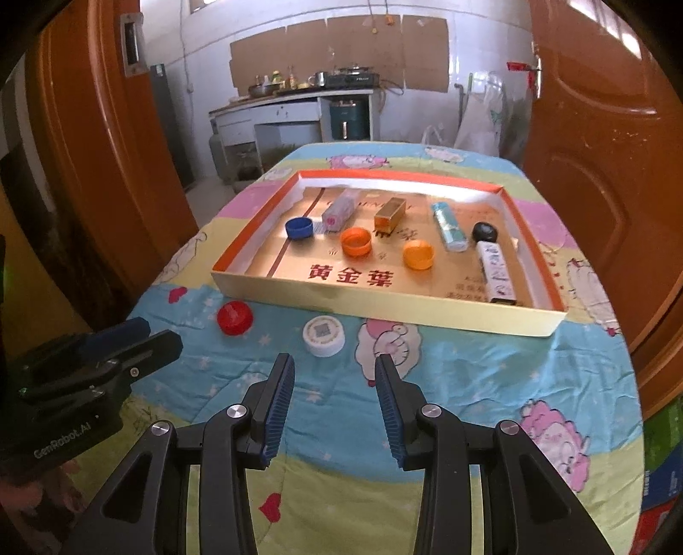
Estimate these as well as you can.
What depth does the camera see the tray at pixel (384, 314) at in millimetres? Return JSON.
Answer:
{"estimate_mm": 193}
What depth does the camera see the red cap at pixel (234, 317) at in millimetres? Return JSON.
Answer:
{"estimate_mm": 202}
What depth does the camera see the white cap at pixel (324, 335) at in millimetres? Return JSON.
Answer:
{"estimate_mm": 183}
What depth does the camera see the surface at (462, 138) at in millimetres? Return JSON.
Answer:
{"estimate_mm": 1187}
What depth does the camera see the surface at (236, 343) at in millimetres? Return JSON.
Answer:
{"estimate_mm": 197}
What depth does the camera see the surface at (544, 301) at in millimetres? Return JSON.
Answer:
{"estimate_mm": 179}
